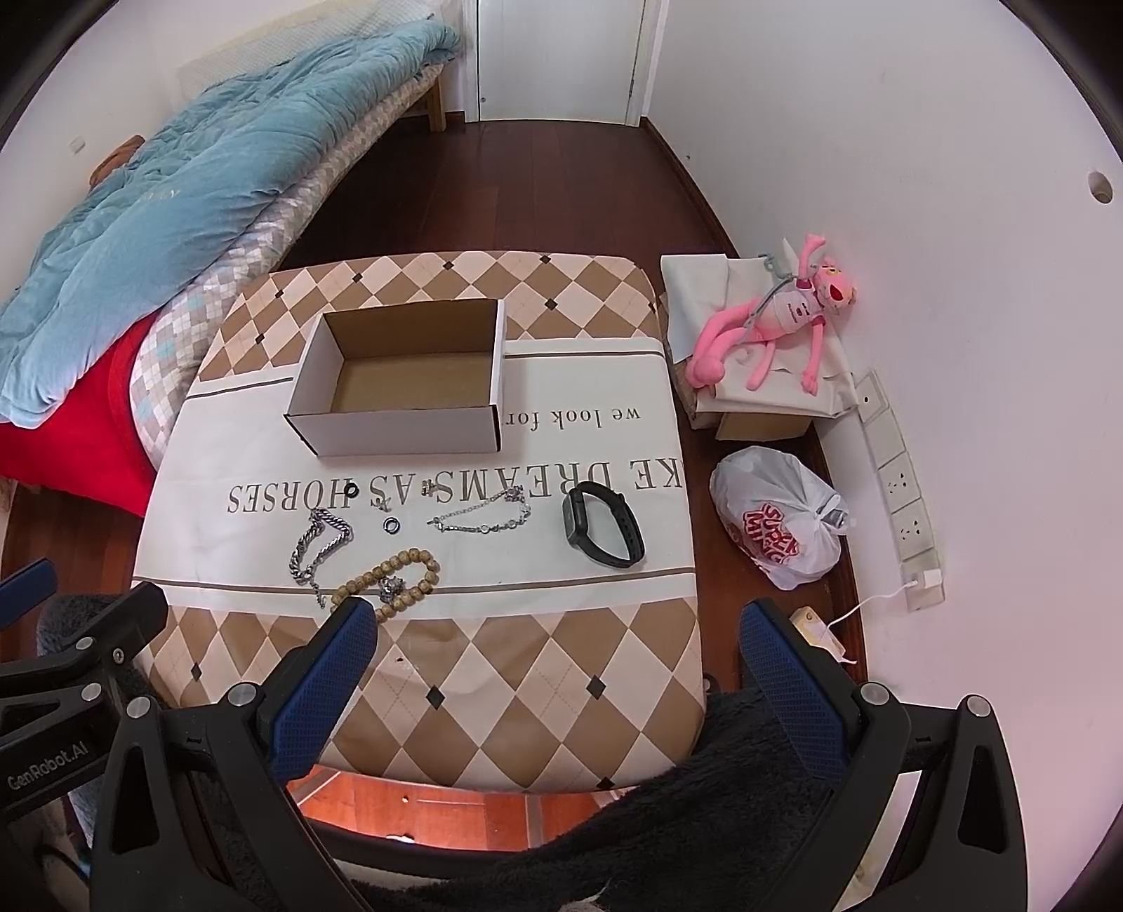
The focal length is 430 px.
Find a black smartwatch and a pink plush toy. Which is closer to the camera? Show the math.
Black smartwatch: at (575, 514), depth ≈ 32.8 cm
Pink plush toy: at (820, 286), depth ≈ 65.8 cm
Compare the depths: 32.8 < 65.8
Closer to the camera: black smartwatch
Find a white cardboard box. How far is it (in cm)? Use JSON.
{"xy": [403, 378], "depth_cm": 40.2}
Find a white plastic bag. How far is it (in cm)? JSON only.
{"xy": [781, 514], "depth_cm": 66.5}
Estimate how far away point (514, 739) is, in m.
0.28
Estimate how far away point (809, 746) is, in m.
0.06
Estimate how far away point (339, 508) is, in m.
0.34
